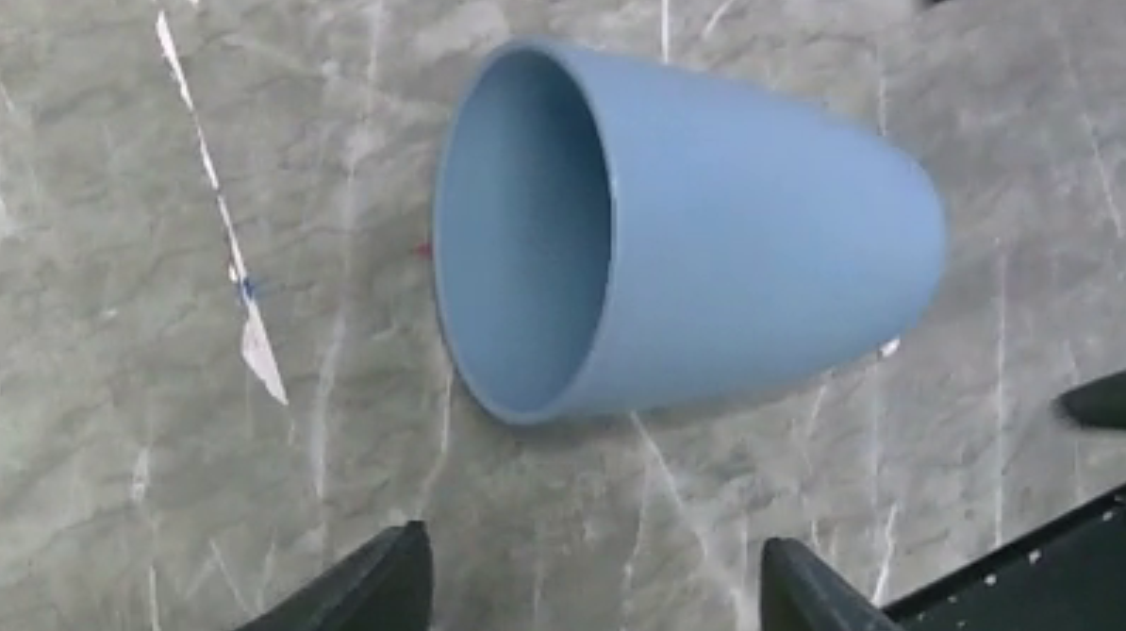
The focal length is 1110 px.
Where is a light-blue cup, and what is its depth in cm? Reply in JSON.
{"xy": [660, 236], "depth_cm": 20.3}
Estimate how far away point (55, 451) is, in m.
0.220
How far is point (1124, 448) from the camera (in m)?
0.375
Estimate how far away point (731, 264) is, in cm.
21.6
